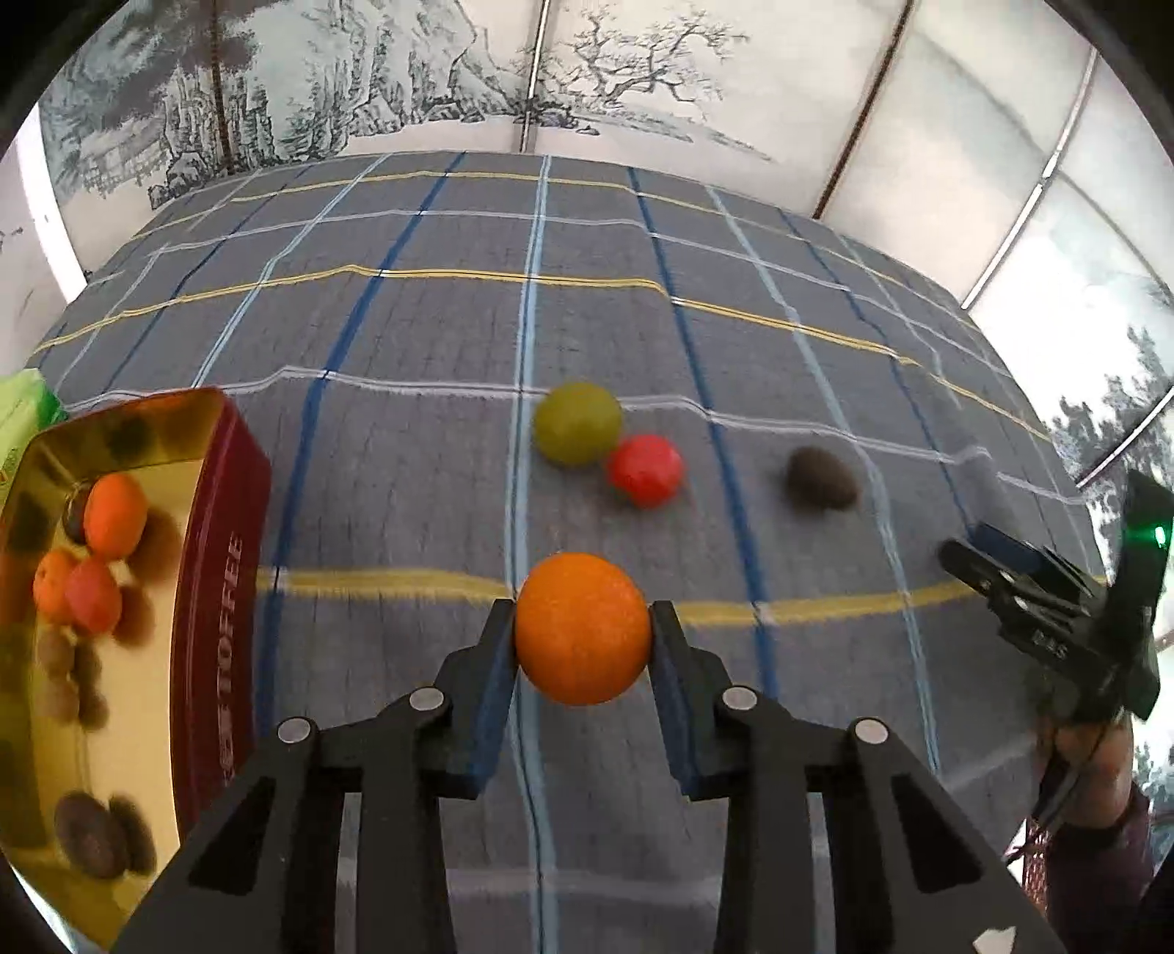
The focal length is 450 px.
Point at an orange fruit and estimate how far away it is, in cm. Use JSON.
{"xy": [580, 621], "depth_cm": 9.8}
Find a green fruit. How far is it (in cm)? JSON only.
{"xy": [577, 419], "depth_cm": 18.3}
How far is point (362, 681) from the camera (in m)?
0.14
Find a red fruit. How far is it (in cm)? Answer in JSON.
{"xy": [646, 465], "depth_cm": 18.0}
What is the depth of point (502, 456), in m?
0.20
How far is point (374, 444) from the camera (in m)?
0.19
